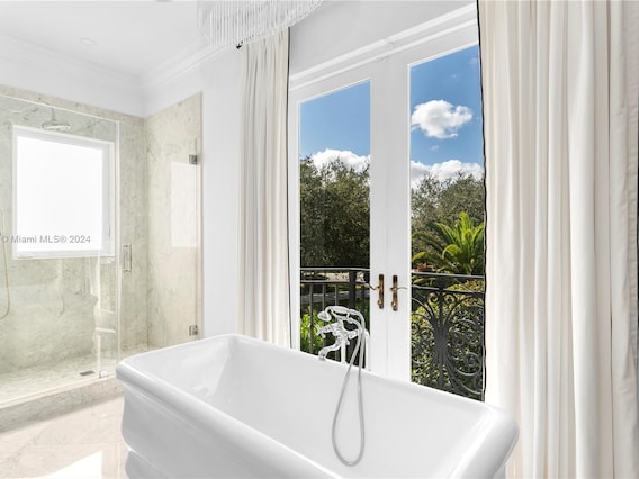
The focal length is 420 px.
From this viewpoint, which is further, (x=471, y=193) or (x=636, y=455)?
(x=471, y=193)

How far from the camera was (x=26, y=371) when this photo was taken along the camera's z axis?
2857 millimetres

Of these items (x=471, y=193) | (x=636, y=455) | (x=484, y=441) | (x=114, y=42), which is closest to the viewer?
(x=484, y=441)

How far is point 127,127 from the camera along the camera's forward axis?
377 centimetres

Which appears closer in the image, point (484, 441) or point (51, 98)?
point (484, 441)

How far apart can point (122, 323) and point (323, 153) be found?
2293 mm

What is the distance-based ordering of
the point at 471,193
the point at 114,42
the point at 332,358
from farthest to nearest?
the point at 114,42
the point at 332,358
the point at 471,193

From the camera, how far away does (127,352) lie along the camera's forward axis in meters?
3.54

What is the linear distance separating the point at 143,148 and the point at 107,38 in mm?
978

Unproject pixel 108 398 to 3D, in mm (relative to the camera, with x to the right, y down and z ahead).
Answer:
(-1600, 1205, 3101)

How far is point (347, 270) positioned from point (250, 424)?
3.37 ft

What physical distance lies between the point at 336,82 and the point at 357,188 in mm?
675

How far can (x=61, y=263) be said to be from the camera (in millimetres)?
2957

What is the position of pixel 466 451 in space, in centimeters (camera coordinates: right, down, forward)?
(40, 58, 114)

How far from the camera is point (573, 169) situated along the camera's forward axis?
59.9 inches

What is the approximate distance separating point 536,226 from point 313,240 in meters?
1.41

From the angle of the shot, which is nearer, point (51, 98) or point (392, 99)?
point (392, 99)

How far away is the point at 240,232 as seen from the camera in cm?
290

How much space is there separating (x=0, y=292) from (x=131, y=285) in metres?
1.01

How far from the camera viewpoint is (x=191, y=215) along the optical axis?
351 centimetres

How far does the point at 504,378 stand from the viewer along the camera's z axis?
1.68 metres

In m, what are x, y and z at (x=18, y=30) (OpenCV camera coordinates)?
(-2.25, -1.56, 3.04)

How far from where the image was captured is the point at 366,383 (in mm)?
1600
